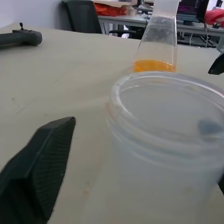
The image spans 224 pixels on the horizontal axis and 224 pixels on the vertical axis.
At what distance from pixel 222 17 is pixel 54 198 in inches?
61.67

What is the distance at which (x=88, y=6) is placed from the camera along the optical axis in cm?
111.1

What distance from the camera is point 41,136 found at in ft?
0.234

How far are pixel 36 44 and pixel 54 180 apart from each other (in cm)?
56.8

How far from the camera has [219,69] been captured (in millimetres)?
264

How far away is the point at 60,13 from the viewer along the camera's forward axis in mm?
992

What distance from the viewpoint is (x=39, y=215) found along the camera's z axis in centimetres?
6.6

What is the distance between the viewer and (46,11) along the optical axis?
0.904 meters

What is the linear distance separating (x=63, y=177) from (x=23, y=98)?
0.853ft

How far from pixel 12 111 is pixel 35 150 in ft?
0.787

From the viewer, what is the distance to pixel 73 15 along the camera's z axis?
40.01 inches

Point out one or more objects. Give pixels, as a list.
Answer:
- funnel (176,107)

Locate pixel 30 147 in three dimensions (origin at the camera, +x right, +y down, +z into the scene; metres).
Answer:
(-0.029, 0.013, 0.067)

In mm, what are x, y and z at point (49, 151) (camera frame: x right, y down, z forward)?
(-23, 14, 68)

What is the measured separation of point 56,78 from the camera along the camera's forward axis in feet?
1.226
